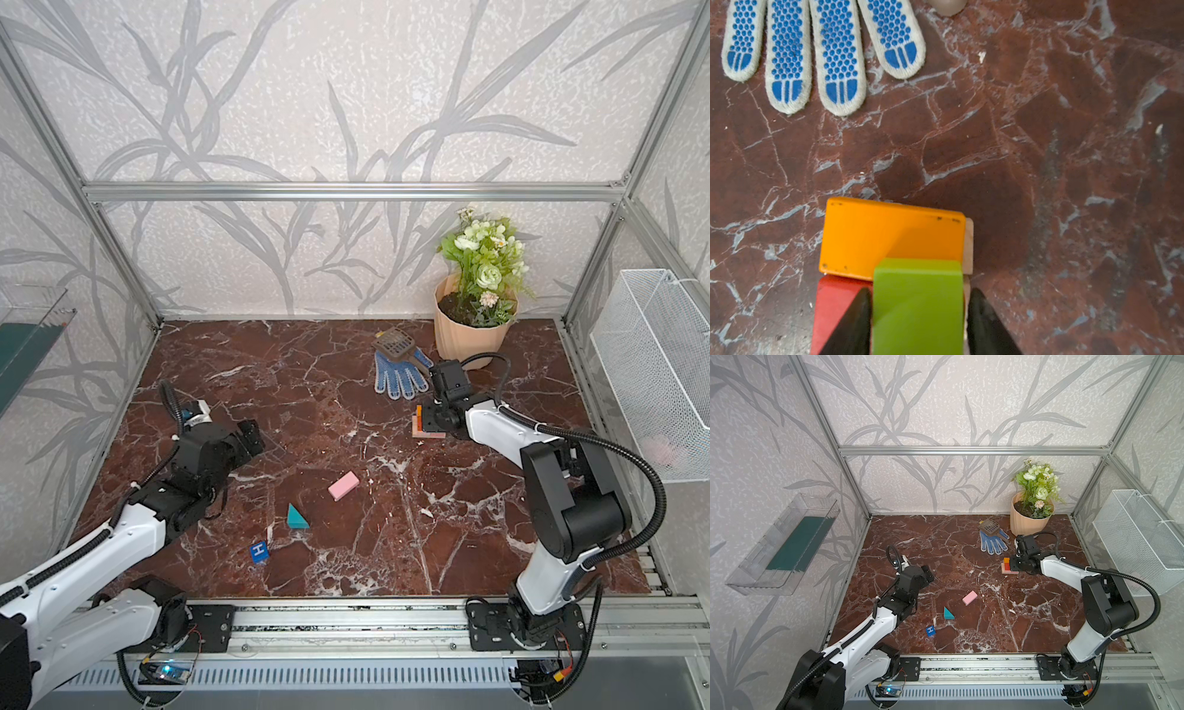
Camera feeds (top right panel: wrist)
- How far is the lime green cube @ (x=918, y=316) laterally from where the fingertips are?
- right: 0.2 cm
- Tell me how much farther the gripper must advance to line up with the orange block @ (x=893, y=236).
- 1.6 cm
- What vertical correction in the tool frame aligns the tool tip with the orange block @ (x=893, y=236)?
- up: 1.5 cm
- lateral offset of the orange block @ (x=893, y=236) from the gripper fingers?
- left: 0.8 cm
